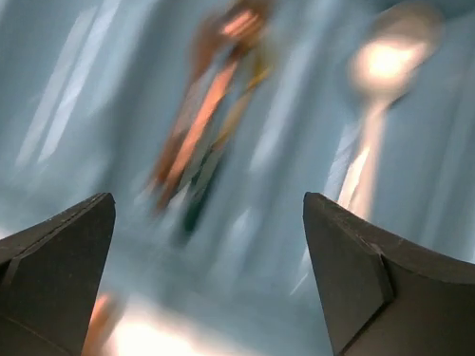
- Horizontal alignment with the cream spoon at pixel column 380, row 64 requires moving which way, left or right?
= right
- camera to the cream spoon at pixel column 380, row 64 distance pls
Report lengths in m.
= 0.273
